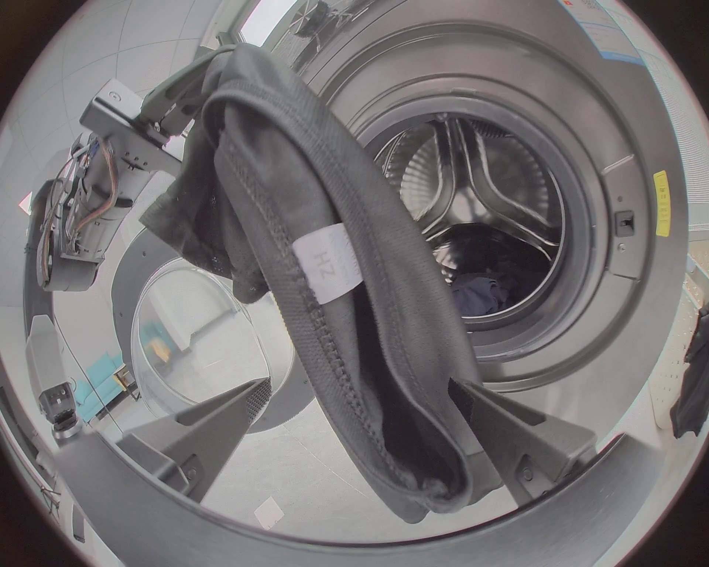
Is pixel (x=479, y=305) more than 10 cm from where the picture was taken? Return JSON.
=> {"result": true}
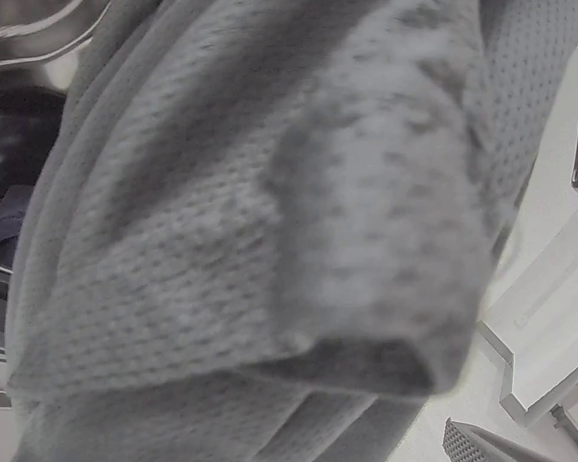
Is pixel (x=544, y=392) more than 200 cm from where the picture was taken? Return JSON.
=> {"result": false}
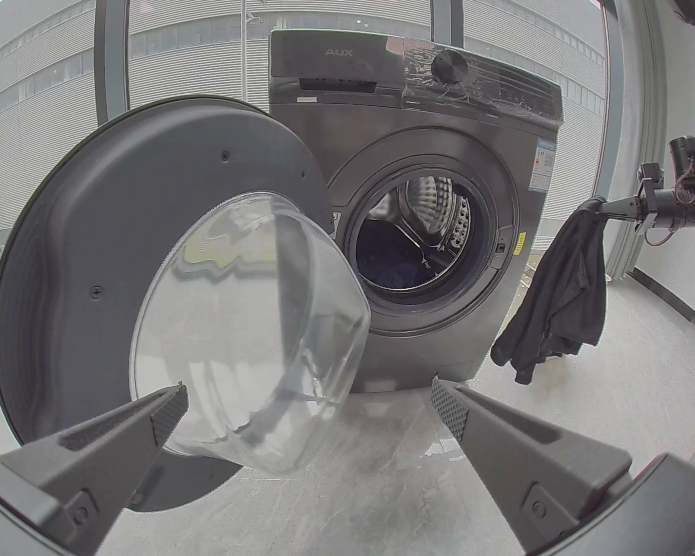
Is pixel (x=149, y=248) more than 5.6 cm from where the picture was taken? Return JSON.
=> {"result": true}
